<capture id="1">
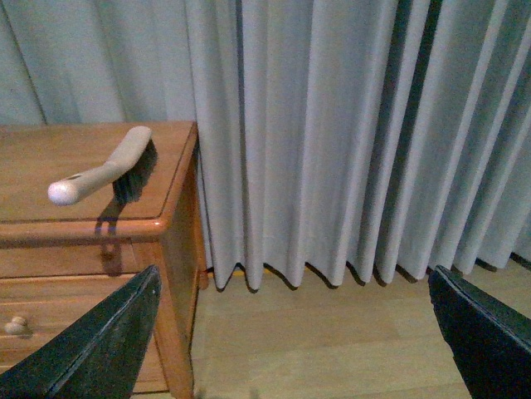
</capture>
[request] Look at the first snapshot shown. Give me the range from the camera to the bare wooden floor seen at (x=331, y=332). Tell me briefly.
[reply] Roughly 32.6 inches from the viewpoint.
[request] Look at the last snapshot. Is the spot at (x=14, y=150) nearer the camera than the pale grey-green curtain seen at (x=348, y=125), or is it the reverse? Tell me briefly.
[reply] Going with the spot at (x=14, y=150).
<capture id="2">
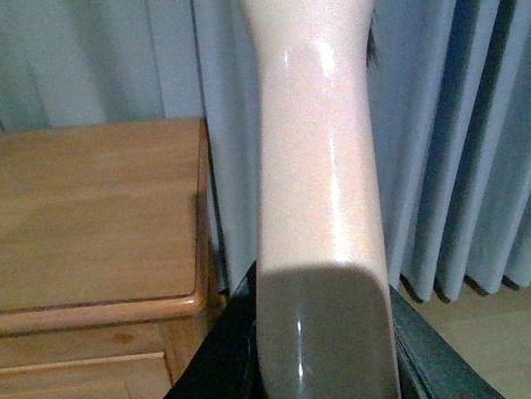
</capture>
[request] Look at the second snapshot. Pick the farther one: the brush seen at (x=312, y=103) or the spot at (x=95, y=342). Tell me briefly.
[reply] The spot at (x=95, y=342).
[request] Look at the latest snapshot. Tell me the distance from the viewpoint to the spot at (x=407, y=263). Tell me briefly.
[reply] It's roughly 45.4 inches from the lens.
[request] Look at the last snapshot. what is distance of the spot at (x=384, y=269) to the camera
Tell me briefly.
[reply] Its depth is about 3.1 inches.
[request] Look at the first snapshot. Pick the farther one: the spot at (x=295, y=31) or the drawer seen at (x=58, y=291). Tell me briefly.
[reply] Probably the spot at (x=295, y=31).
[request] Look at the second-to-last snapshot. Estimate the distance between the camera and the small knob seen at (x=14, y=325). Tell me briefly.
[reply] Estimated at 18.9 inches.
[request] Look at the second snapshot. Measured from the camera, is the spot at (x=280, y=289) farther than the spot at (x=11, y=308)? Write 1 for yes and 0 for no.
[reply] 0
